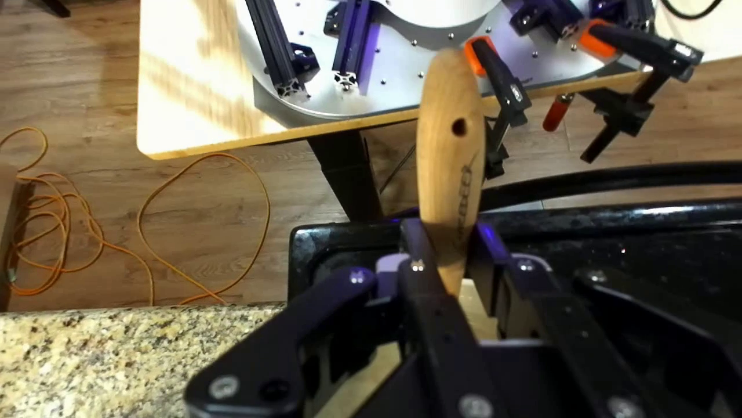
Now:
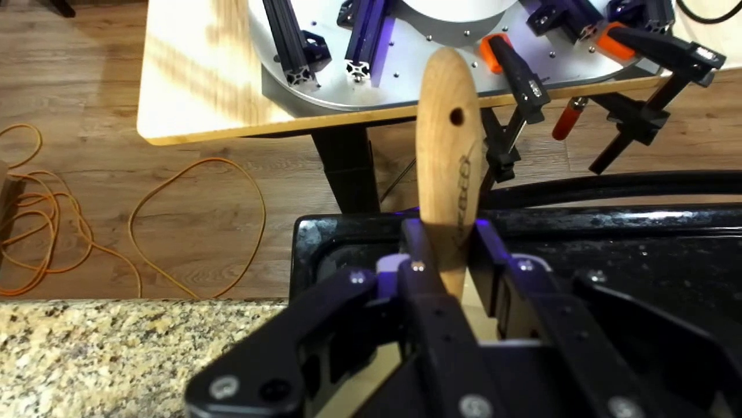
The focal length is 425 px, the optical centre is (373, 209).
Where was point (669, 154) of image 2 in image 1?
[669, 130]
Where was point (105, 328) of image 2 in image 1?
[119, 336]
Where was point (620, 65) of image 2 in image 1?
[602, 62]
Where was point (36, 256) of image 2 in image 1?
[50, 256]
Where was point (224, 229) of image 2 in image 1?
[230, 223]
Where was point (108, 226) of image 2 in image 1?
[117, 224]
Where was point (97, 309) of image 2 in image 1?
[111, 318]
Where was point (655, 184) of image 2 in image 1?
[639, 177]
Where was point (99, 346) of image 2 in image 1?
[115, 353]
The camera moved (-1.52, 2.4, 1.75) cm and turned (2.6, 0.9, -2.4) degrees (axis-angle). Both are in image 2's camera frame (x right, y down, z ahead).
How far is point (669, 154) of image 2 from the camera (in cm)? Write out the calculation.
Same point in image 1: (669, 130)
Lens distortion: small
Without the rotation = (669, 130) rotated by (-2.6, -0.9, 2.4) degrees = (660, 163)
Shift in x = 660 - 669 = -9 px, too small to triangulate
Depth by eye ≈ 134.7 cm
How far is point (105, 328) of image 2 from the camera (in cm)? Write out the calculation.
Same point in image 1: (119, 336)
Lens distortion: small
Without the rotation = (119, 336) rotated by (-2.6, -0.9, 2.4) degrees = (100, 347)
Shift in y = 347 - 328 = 19 px
Pixels from centre = 347 - 209 = 138 px
Depth = (focal length * move down - pixels from centre * move ahead) / shift = (425 * 2.4 - 138 * 1.75) / 19 = (1020 - 241.5) / 19 = 778.5 / 19 = 41.0 cm
